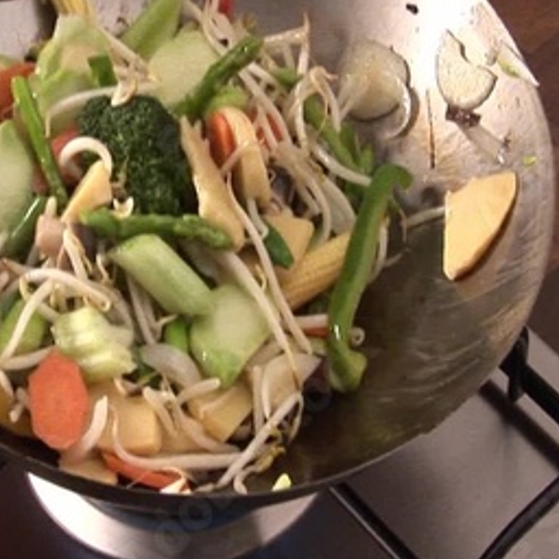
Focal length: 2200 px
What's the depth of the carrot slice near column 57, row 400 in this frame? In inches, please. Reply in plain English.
Relative to the camera, the carrot slice near column 57, row 400 sits at a depth of 33.6 inches.
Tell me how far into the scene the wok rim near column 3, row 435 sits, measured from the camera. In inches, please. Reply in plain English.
Relative to the camera, the wok rim near column 3, row 435 sits at a depth of 33.8 inches.
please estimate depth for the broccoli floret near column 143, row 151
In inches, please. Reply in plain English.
Along the camera's viewing axis, the broccoli floret near column 143, row 151 is 35.2 inches out.
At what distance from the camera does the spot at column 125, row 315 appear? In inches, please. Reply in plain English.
The estimated depth of the spot at column 125, row 315 from the camera is 35.3 inches.
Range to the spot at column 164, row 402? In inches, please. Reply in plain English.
From the viewpoint of this photo, the spot at column 164, row 402 is 34.4 inches away.
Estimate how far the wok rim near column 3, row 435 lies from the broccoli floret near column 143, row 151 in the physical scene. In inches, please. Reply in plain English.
As the crow flies, the broccoli floret near column 143, row 151 to the wok rim near column 3, row 435 is 5.1 inches.
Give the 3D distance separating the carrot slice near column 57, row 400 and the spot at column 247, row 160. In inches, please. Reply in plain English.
The 3D distance between the carrot slice near column 57, row 400 and the spot at column 247, row 160 comes to 5.3 inches.
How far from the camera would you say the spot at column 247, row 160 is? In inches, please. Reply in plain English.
Looking through the camera, the spot at column 247, row 160 is about 35.8 inches away.
